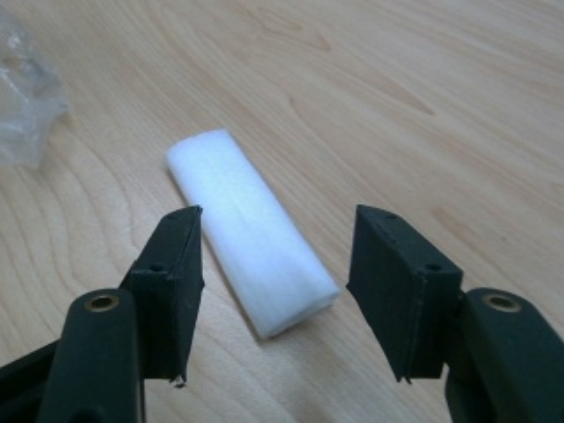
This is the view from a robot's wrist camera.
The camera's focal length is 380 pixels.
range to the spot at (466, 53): 239mm
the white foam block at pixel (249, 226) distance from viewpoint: 143mm
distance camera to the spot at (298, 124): 192mm
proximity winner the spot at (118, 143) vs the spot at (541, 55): The spot at (118, 143)
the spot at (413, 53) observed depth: 234mm
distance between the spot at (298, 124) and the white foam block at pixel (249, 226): 72mm
